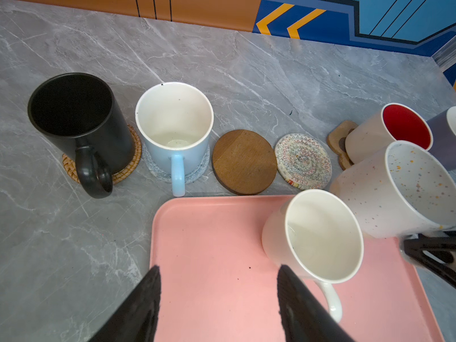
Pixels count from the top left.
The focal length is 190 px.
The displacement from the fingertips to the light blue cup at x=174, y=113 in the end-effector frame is 0.058 m to the left, 0.033 m up and 0.200 m forward.
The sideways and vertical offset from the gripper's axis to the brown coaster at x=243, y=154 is 0.041 m to the right and 0.036 m down.
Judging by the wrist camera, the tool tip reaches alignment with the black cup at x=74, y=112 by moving up.
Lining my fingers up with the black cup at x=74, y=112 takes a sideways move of 0.184 m to the left.
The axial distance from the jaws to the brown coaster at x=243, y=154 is 0.229 m.
